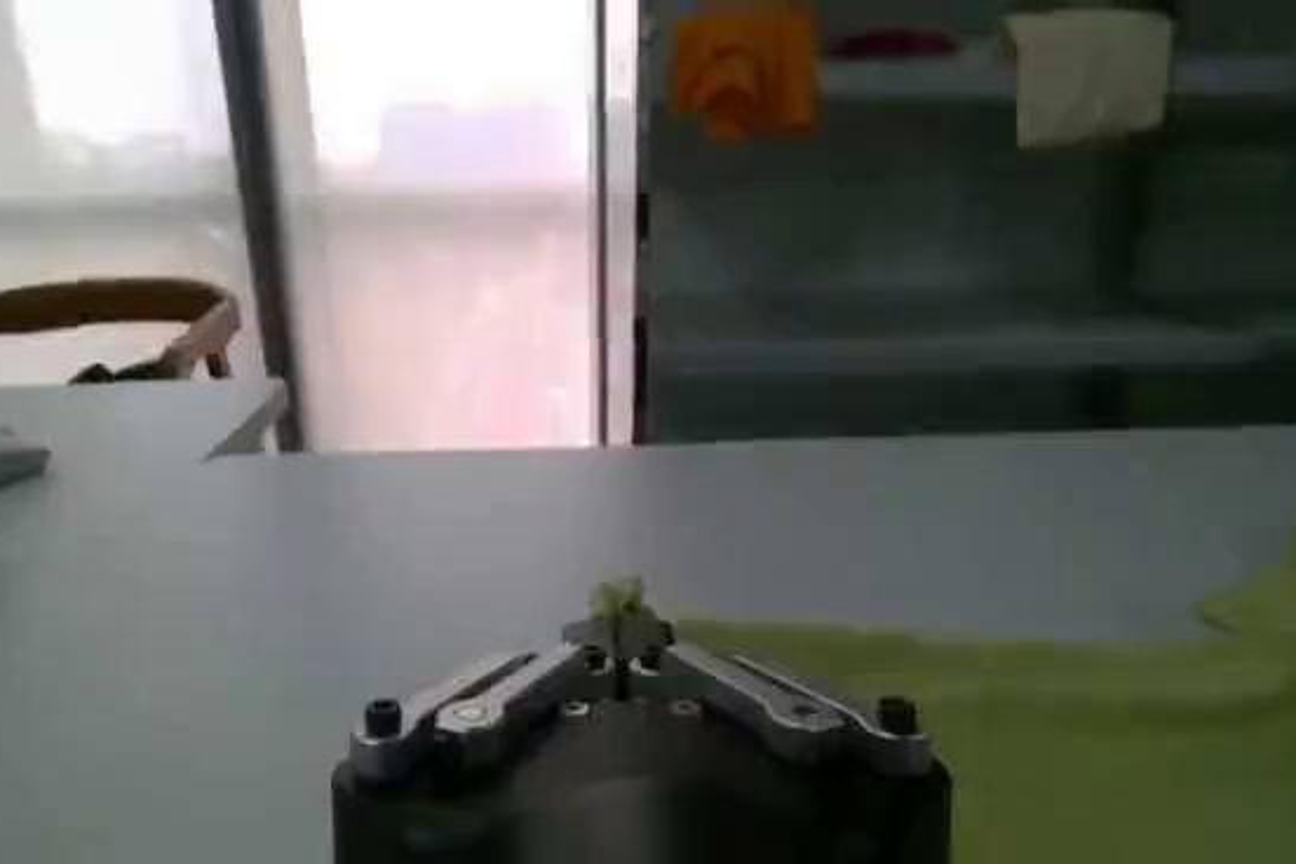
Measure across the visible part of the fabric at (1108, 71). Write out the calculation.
True span: about 19.9 cm
Opposite edges: (1016, 82), (1170, 65)
Apparent span = sqrt((1170 - 1016)^2 + (82 - 65)^2) = 155 px
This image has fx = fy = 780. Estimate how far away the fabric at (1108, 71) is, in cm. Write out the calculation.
Depth = focal length * true span / apparent span = 780 * 19.9 / 155 = 100.1 cm
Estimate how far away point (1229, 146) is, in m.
1.18
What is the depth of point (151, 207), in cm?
158.7
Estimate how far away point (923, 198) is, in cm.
137.8
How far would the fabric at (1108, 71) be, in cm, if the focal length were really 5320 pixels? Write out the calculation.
Depth = focal length * true span / apparent span = 5320 * 19.9 / 155 = 683.0 cm
